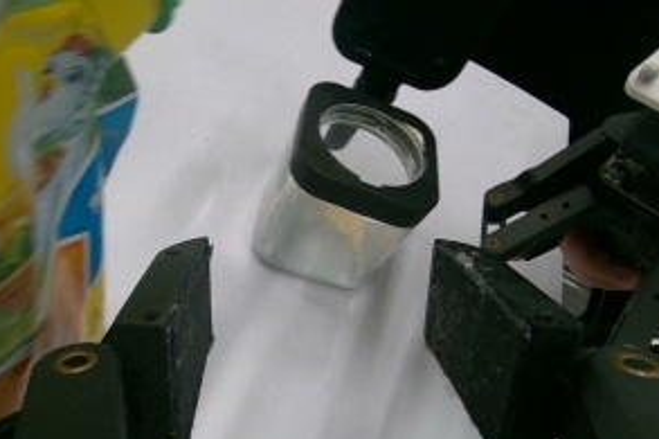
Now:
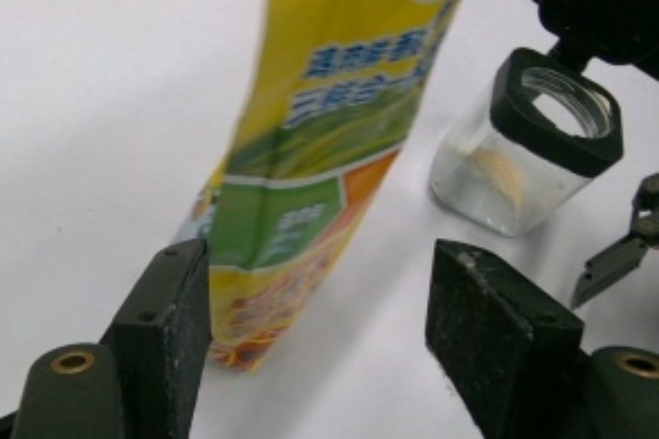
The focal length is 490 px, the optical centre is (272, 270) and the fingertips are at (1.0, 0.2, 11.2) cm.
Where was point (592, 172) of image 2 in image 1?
[409, 222]
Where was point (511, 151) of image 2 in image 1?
[323, 206]
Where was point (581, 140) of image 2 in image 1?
[390, 190]
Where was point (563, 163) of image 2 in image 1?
[377, 216]
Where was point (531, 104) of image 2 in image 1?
[331, 155]
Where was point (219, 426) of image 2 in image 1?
out of view
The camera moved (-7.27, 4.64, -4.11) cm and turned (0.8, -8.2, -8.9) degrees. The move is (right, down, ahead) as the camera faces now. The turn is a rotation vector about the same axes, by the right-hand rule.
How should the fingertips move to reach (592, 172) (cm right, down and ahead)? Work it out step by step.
Match in image 1: (409, 222)
Lens distortion: small
Corrected for the turn = (409, 222) rotated by (-0.8, 8.2, 8.9) degrees = (494, 255)
Disparity in x = 494 - 592 = -98 px
Pixels from centre = 494 - 272 = 222 px
Depth = (focal length * move right - pixels from centre * move ahead) / disparity = (490 * (-7.27) - 222 * (-4.11)) / (-98) = (-3562.3 - (-912.42)) / (-98) = -2649.88 / (-98) = 27.0 cm
Right of the camera ≈ 17.9 cm
Down from the camera ≈ -5.5 cm
From the fingertips = (right, down, depth) - fingertips = (17.9, -5.5, 27.0) - (1.0, 0.2, 11.2) = (16.9, -5.7, 15.8) cm
Would the fingertips close on that exact spot? no
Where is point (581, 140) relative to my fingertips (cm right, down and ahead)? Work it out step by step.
Match in image 1: (390, 190)
Lens distortion: small
Corrected for the turn = (390, 190) rotated by (-0.8, 8.2, 8.9) degrees = (478, 219)
Disparity in x = 478 - 581 = -103 px
Pixels from centre = 478 - 272 = 206 px
Depth = (focal length * move right - pixels from centre * move ahead) / disparity = (490 * (-7.27) - 206 * (-4.11)) / (-103) = (-3562.3 - (-846.66)) / (-103) = -2715.64 / (-103) = 26.4 cm
Right of the camera ≈ 16.9 cm
Down from the camera ≈ -7.0 cm
From the fingertips = (right, down, depth) - fingertips = (16.9, -7.0, 26.4) - (1.0, 0.2, 11.2) = (15.9, -7.2, 15.2) cm
Would the fingertips close on that exact spot? no
